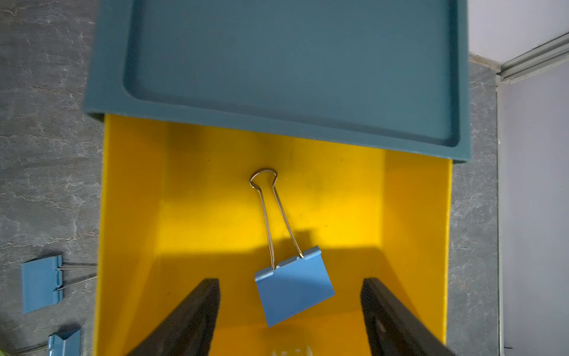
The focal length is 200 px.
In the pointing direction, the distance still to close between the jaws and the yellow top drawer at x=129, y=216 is 1.7 cm.
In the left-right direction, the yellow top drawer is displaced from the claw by 7.8 cm to the left.
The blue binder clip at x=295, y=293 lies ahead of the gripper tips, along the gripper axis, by 2.7 cm.
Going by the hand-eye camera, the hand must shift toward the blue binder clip down.
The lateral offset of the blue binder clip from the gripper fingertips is 0.6 cm to the right.
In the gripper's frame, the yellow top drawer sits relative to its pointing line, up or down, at 2.7 cm up.
